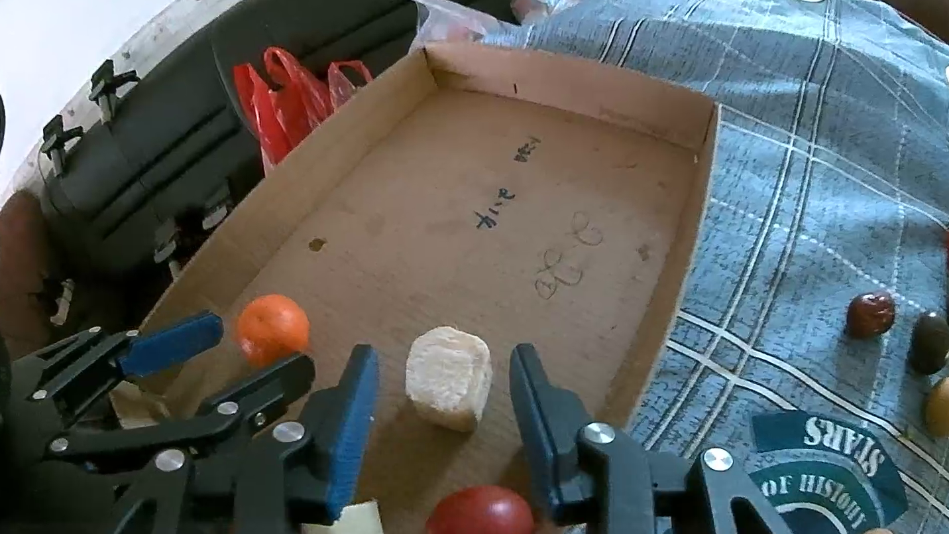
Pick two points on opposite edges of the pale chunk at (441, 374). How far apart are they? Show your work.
Real size ≈ 3.0 cm
Endpoints: (405, 365), (490, 388)
Size in pixels = √((490 − 405)² + (388 − 365)²) = 88 px
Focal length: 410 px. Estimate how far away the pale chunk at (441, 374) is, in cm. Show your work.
Distance = focal length × real size / size in pixels = 410 × 3.0 / 88 = 14.0 cm
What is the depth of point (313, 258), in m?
0.219
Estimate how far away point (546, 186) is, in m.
0.206
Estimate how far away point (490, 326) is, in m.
0.170
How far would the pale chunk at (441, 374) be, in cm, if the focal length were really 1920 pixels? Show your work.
Distance = focal length × real size / size in pixels = 1920 × 3.0 / 88 = 65.5 cm
